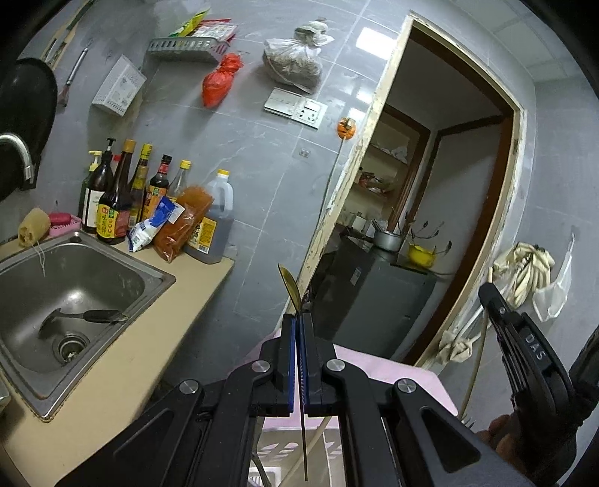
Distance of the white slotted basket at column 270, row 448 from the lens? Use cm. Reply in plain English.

In this image, the depth of the white slotted basket at column 270, row 448 is roughly 14 cm.

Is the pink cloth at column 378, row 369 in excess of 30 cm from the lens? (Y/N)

Y.

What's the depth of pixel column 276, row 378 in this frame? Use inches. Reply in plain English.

The z-distance from the camera to pixel column 276, row 378 is 3 in.

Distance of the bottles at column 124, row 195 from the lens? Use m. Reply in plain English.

The distance between the lens and the bottles at column 124, row 195 is 0.44 m.

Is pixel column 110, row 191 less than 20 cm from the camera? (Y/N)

N.

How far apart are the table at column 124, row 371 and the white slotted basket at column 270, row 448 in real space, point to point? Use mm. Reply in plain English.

The table at column 124, row 371 and the white slotted basket at column 270, row 448 are 213 mm apart.

